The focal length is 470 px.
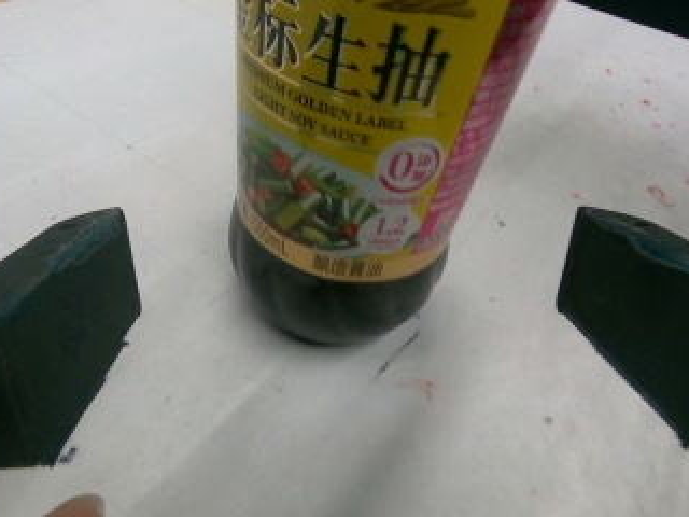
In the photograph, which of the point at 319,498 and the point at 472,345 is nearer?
the point at 319,498

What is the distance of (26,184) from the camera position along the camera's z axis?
16.8 centimetres

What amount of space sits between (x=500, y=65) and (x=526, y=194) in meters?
0.143

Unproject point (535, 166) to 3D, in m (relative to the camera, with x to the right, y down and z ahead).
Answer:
(0.092, -0.044, 0.230)

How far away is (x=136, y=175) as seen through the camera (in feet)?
0.592

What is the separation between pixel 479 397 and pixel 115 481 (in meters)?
0.101

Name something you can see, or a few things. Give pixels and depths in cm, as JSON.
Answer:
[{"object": "bottle", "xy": [354, 162], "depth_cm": 9.1}]

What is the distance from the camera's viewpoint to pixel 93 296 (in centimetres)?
7.4

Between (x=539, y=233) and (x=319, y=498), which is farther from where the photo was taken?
(x=539, y=233)

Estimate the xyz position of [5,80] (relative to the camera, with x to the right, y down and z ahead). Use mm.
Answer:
(-156, -82, 207)

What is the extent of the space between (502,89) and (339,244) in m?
0.046

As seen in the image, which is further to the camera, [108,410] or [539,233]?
[539,233]

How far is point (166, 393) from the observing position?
0.410 ft

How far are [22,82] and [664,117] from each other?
1.156 feet

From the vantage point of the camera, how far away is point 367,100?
0.081 meters

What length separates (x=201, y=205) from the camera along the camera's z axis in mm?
175

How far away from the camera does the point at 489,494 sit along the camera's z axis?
122 millimetres

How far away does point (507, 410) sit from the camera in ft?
0.457
